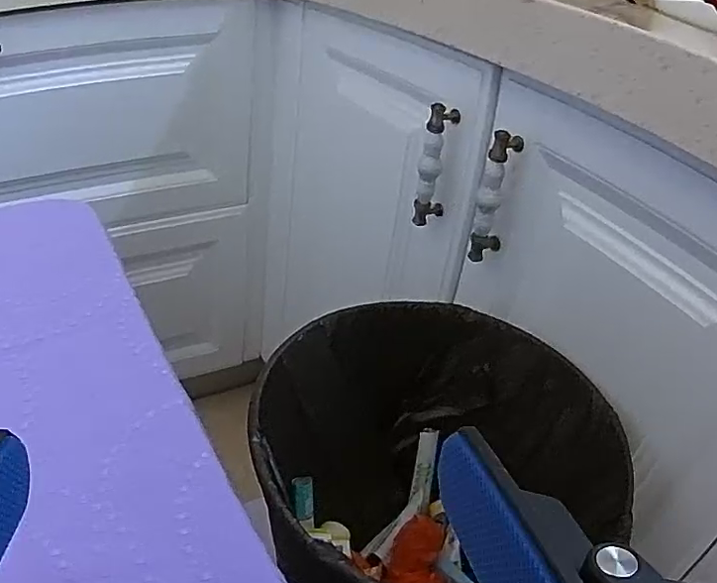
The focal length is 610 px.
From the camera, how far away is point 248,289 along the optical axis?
3.206 ft

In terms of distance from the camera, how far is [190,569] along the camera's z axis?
20.2 centimetres

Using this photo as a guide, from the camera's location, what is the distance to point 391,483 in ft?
1.752

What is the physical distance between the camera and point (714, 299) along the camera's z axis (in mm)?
361

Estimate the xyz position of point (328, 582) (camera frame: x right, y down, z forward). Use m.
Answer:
(-0.011, 0.162, 0.315)

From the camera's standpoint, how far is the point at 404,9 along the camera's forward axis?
0.512 meters

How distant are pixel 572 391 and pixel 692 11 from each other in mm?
471

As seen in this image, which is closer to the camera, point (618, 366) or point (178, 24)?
point (618, 366)

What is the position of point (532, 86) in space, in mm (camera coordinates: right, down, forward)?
(142, -158, 452)

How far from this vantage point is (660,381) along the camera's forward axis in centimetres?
40.8

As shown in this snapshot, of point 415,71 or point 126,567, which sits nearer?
point 126,567

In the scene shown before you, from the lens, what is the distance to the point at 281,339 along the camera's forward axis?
3.207 ft

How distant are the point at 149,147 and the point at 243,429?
0.515 meters

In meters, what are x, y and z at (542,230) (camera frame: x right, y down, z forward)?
(0.152, -0.048, 0.484)

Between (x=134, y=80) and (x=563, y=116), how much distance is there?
0.519 metres

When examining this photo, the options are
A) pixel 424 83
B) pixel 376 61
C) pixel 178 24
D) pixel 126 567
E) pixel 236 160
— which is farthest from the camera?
pixel 236 160

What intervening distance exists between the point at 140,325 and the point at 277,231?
0.598 metres

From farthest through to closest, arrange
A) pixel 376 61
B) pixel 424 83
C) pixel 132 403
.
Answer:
pixel 376 61
pixel 424 83
pixel 132 403

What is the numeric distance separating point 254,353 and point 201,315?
0.491 feet

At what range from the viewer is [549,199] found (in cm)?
47.1

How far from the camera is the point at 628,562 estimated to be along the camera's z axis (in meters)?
0.078

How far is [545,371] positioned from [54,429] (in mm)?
370

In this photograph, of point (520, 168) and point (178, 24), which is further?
point (178, 24)
